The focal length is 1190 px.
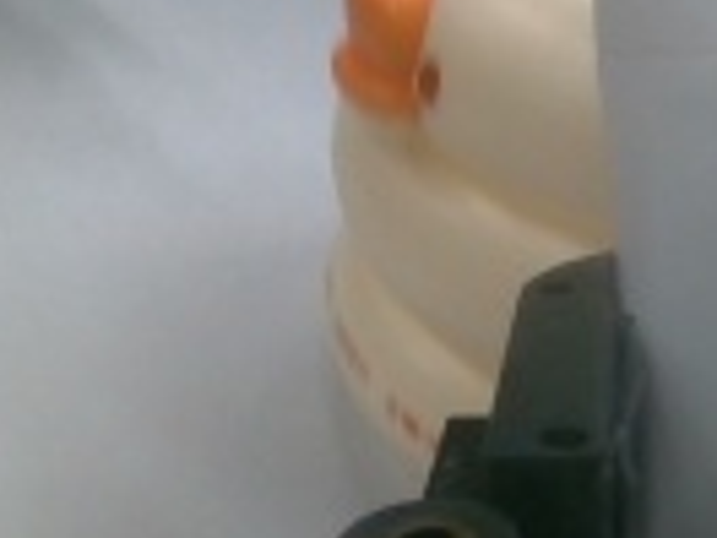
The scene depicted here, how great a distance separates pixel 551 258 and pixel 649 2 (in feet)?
0.279

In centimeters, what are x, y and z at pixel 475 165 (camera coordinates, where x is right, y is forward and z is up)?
(1.6, 15.5, 1.3)

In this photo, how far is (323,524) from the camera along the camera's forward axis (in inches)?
7.84

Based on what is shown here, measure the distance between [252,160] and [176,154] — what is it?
0.016 meters

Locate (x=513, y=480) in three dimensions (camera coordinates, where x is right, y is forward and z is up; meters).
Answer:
(0.009, 0.069, -0.012)

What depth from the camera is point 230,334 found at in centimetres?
23.3

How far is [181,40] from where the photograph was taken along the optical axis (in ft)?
1.019

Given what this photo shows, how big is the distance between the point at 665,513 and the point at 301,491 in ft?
0.413

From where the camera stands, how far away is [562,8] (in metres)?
0.142

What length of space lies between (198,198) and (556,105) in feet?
0.434

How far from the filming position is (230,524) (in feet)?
0.654

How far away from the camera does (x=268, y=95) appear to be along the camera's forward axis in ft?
0.962

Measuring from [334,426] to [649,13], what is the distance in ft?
0.490

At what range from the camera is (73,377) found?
0.223 m

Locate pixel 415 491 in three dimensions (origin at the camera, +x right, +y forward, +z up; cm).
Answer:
(1.0, 20.5, -3.8)

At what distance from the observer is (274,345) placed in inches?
9.08

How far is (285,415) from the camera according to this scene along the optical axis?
21.8 centimetres
